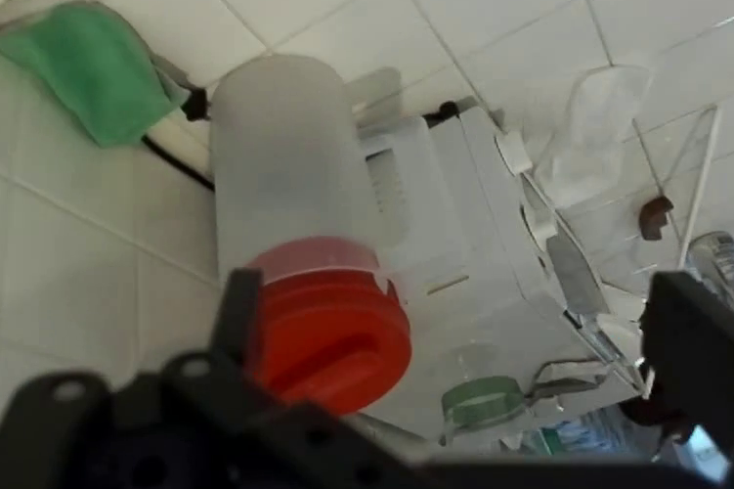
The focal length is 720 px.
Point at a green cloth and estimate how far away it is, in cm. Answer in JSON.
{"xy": [74, 44], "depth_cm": 48.2}
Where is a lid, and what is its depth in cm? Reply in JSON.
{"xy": [335, 342], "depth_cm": 43.5}
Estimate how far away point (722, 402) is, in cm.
13.1
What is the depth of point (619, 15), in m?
0.57
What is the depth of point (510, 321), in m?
0.54
